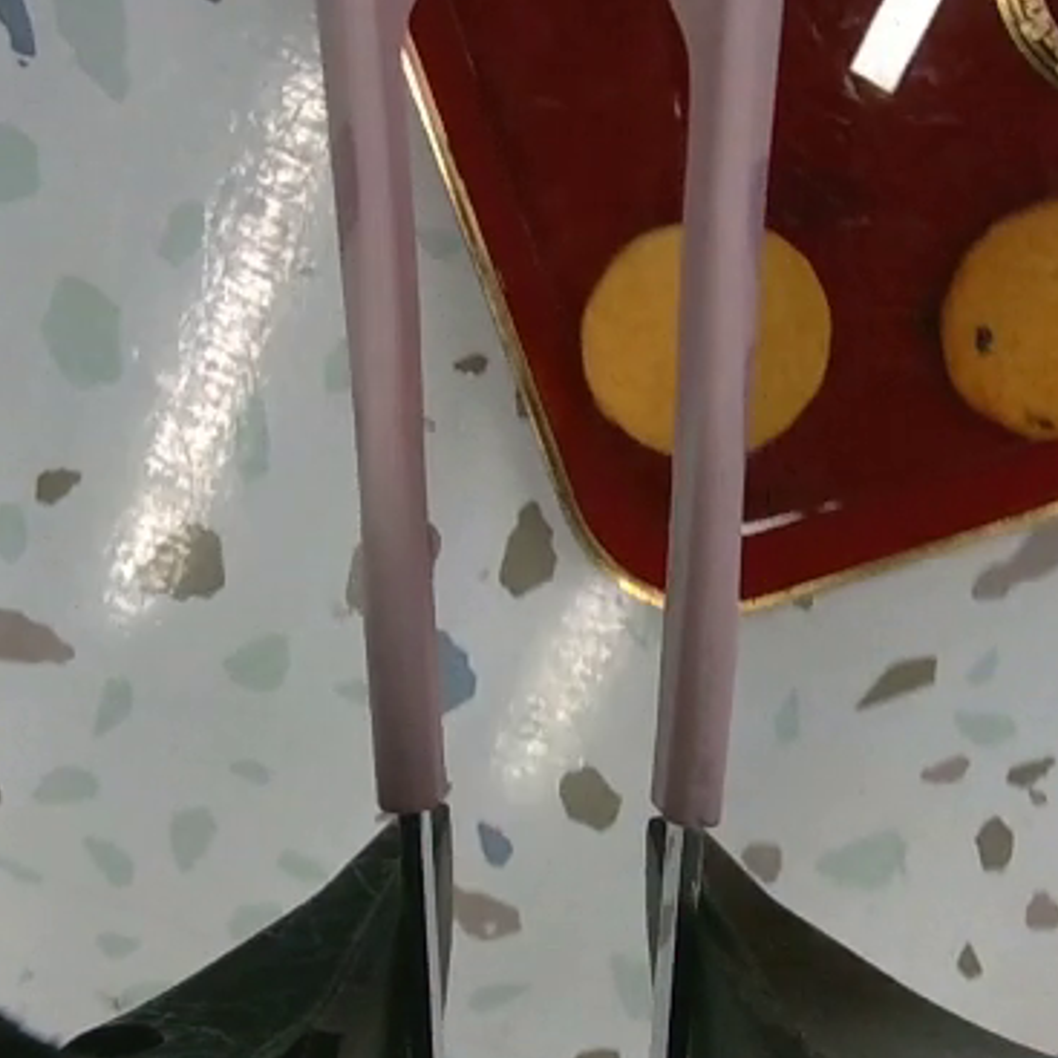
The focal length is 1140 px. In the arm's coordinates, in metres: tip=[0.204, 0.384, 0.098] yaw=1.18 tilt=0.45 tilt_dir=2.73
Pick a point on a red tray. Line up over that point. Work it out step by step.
Red tray: at (546, 82)
Going straight down, the gripper lands at: (548, 602)
Gap right in the image ≈ -0.001 m
Gap up in the image ≈ 0.094 m
Image right, in the arm's axes = (cos(yaw), sin(yaw)) = (cos(1.18), sin(1.18)) = (0.381, 0.925)
Image up, in the arm's axes = (-sin(yaw), cos(yaw)) = (-0.925, 0.381)
Move = gap right · image right + gap up · image up = -0.001 · (0.381, 0.925) + 0.094 · (-0.925, 0.381) = (-0.087, 0.035) m
New position = tip + move = (0.204, 0.384) + (-0.087, 0.035) = (0.117, 0.419) m
Distance to move = √((-0.087)² + 0.035²) = 0.094 m
Lined up before moving (within 0.02 m)? 0.094 ≥ 0.02, so no
